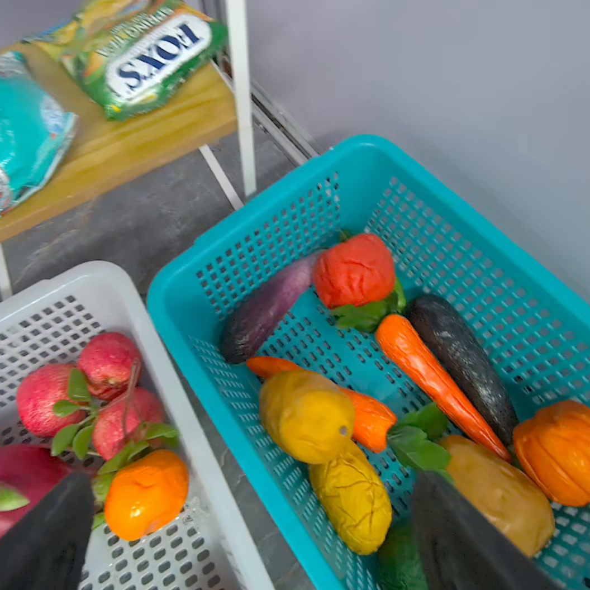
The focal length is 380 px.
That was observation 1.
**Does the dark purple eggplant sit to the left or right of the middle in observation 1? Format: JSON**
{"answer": "right"}

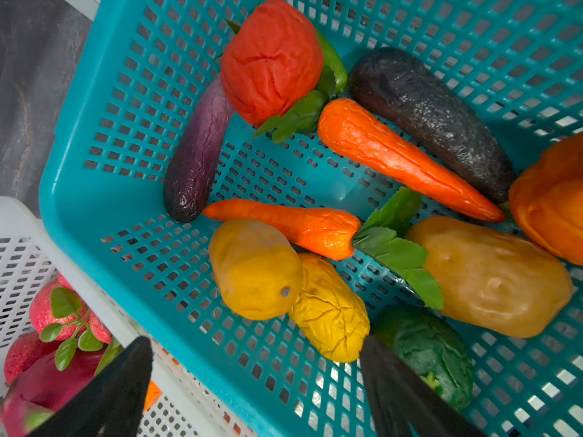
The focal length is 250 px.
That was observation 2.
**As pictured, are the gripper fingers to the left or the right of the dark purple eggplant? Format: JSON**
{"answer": "right"}

